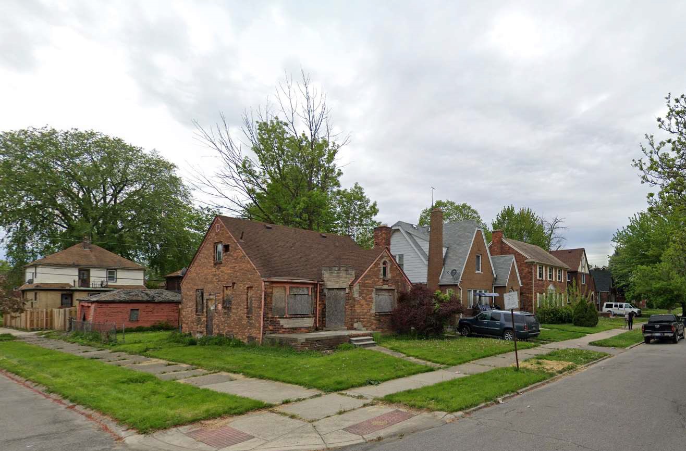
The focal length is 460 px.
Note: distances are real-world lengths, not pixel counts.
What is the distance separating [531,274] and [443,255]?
10.3m

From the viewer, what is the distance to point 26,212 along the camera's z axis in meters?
45.5

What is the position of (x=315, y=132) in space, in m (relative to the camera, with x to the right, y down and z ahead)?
(-2.30, -7.87, 38.38)

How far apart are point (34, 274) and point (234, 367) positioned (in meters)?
37.9

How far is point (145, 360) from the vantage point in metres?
17.9

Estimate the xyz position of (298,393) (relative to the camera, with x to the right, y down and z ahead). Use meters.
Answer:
(-1.14, 4.36, 11.84)

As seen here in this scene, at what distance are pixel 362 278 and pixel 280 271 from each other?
13.7ft

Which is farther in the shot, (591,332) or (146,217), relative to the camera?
(146,217)

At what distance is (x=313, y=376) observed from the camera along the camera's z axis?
13.5 meters

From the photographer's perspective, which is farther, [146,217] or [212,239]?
[146,217]

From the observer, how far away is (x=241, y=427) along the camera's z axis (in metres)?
9.04

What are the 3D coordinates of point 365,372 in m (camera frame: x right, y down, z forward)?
(0.68, 4.52, 14.05)

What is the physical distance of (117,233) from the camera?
50.9 m

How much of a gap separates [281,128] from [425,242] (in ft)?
48.9

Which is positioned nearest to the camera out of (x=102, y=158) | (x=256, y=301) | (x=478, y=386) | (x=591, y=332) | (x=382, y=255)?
(x=478, y=386)

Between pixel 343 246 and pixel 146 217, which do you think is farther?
pixel 146 217

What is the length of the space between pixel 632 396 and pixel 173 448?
10.9 m

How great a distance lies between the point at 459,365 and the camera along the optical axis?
15680mm

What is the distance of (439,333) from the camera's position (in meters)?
23.2

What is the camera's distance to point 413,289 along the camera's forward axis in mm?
23609

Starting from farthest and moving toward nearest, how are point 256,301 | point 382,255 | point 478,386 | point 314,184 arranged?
point 314,184 → point 382,255 → point 256,301 → point 478,386

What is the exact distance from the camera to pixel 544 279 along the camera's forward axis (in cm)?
4219

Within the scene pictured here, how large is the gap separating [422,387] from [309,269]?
11416mm
